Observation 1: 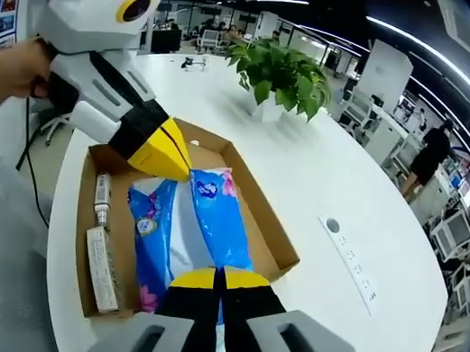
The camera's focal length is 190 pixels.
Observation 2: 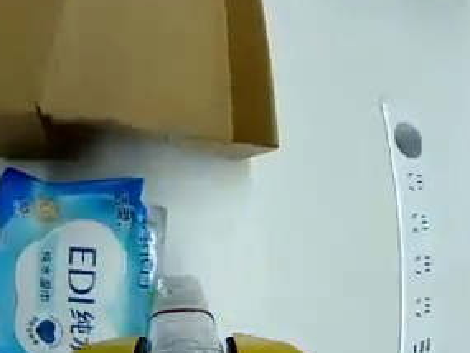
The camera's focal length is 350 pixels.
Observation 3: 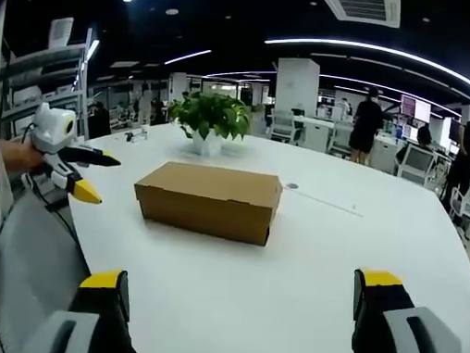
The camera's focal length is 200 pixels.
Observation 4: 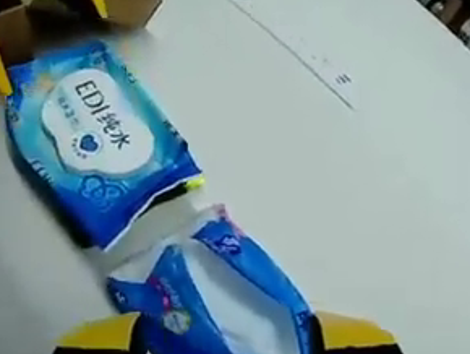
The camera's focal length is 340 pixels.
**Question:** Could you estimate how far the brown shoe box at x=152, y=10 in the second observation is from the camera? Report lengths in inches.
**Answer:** approximately 9.6 inches

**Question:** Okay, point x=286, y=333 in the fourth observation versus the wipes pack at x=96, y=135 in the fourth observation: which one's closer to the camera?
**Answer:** point x=286, y=333 in the fourth observation

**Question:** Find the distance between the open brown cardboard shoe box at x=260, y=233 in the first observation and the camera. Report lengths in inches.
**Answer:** approximately 13.0 inches

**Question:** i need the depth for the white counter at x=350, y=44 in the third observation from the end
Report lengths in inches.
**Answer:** approximately 14.1 inches

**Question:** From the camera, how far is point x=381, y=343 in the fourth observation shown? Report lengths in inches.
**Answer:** approximately 3.2 inches

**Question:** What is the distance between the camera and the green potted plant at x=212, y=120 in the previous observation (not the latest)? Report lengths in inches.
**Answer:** approximately 31.5 inches

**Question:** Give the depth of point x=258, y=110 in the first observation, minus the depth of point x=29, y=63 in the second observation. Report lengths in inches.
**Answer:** 15.2 inches

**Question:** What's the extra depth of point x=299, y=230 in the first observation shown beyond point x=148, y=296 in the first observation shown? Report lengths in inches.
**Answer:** approximately 10.5 inches

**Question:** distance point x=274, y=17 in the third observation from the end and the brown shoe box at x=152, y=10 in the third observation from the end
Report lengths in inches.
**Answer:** approximately 5.8 inches

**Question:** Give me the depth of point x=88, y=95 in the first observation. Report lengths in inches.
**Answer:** approximately 3.0 inches

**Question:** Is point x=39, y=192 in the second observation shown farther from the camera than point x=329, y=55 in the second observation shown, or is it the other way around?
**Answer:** point x=329, y=55 in the second observation shown

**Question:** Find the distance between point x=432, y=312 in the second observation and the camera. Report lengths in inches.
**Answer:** approximately 11.7 inches

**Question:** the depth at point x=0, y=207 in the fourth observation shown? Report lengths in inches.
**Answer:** approximately 9.1 inches

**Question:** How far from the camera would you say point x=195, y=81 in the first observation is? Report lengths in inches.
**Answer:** approximately 33.1 inches

